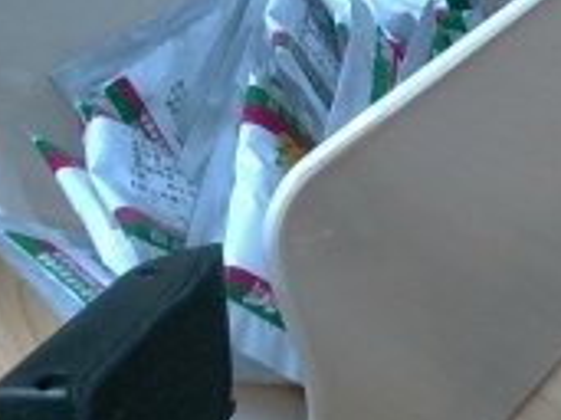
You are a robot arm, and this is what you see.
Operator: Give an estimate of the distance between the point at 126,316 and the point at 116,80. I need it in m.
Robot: 0.142 m
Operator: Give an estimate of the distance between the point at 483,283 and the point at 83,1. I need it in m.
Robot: 0.130 m
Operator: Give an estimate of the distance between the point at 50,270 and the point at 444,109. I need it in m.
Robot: 0.095 m
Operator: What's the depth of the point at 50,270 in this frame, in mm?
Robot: Looks like 158 mm.
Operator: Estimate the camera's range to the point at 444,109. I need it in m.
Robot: Maybe 0.099 m.
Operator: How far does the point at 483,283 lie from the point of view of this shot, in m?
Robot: Approximately 0.130 m.
